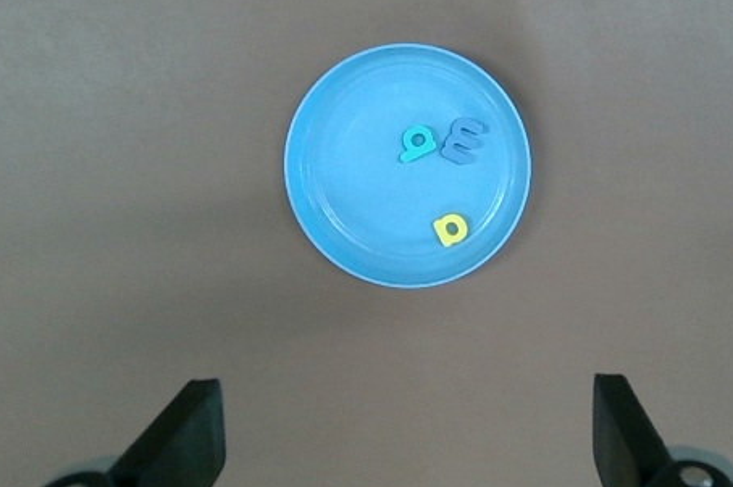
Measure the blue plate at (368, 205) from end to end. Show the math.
Actual size ~ 19.8 cm
Opposite edges: (320, 79), (494, 252)
Size in pixels = sqrt((494 - 320)**2 + (252 - 79)**2) = 245 px
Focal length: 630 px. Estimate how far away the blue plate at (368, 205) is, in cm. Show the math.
Depth = focal length * actual size / size in pixels = 630 * 19.8 / 245 = 50.9 cm
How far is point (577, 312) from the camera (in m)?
0.539
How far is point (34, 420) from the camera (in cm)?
56.1
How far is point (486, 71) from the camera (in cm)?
51.5
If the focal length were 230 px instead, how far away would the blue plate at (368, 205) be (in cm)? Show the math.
Depth = focal length * actual size / size in pixels = 230 * 19.8 / 245 = 18.6 cm
